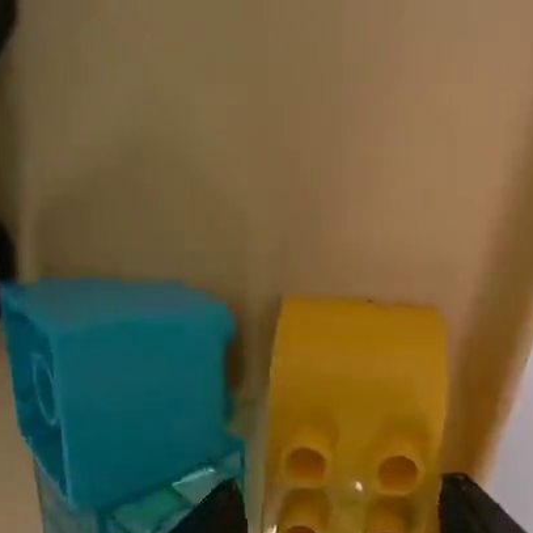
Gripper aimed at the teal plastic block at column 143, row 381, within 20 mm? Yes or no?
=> No
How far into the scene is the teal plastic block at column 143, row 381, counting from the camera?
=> 87 mm
